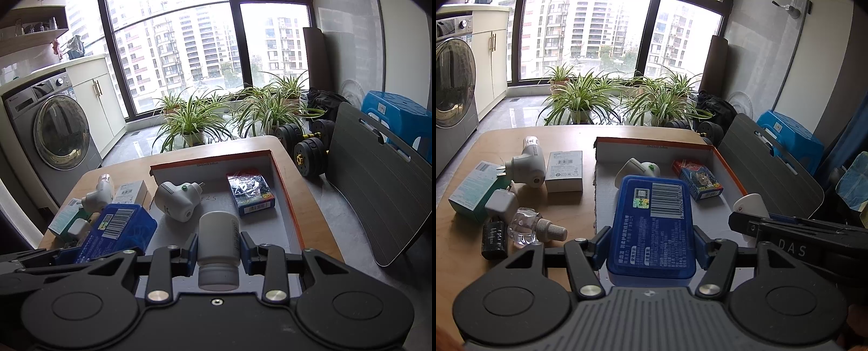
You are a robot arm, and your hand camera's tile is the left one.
Which is the more distant of the white bottle at <219, 243> and the card deck box at <250, 195>?
Looks like the card deck box.
distance from camera to the white plug adapter at <176, 203>?
It's roughly 28.4 centimeters from the lens.
The white plug adapter at <176, 203> less wide than 2.9 centimeters?
nope
In the real world, how wide is the card deck box at <250, 195>?
Close to 5.9 centimeters.
distance from the white bottle at <219, 243> to the card deck box at <250, 195>?
Estimated: 18.6 centimeters.
